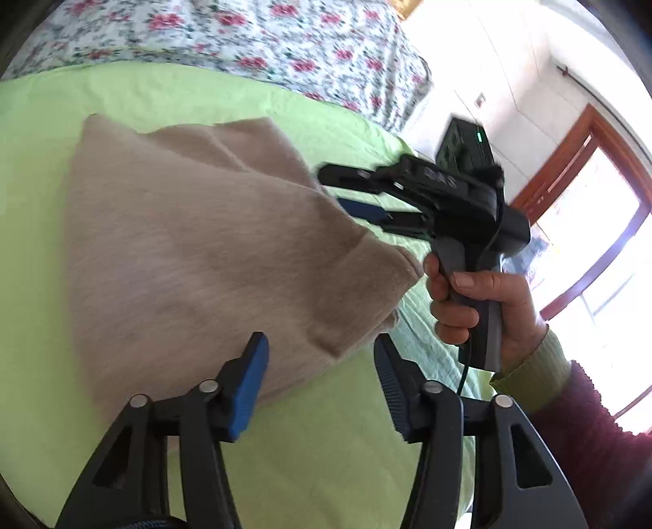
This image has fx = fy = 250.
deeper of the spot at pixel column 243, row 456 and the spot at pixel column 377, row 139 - The spot at pixel column 377, row 139.
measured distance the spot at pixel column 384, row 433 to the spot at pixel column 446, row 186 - 18 cm.
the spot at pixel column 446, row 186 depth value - 12 cm.
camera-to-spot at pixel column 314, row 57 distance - 37 cm.
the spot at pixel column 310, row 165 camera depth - 37 cm.
